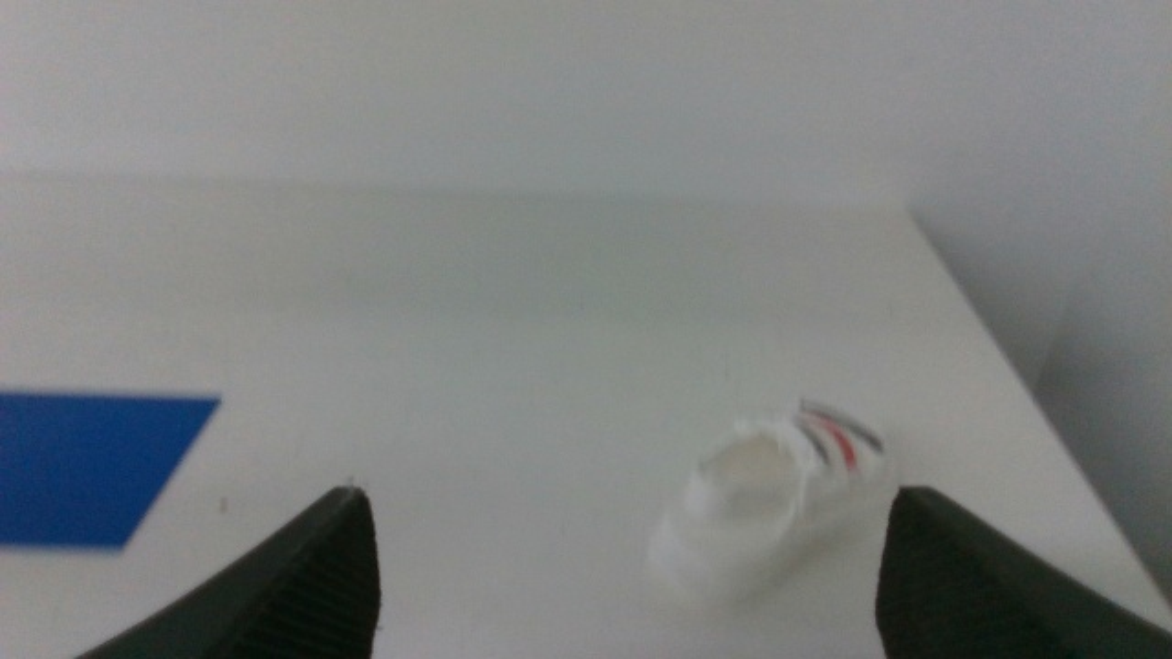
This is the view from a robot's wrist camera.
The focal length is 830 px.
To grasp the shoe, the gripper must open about 5.3 cm.
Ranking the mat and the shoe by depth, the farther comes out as the mat.
